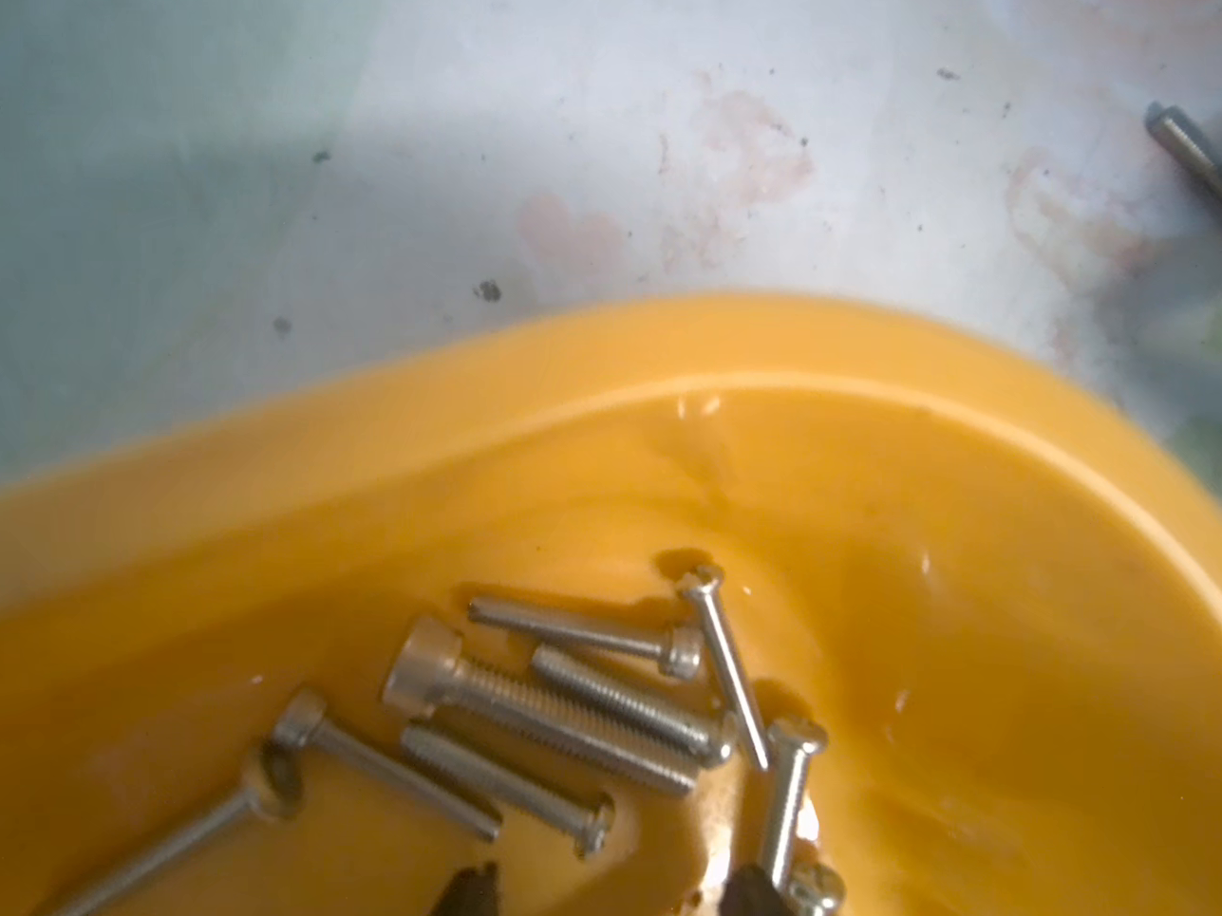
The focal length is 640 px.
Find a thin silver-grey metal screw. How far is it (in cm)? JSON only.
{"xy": [580, 819], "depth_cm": 9.5}
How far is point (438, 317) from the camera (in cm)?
9.4
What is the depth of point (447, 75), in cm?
9.3
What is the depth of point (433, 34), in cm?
9.3
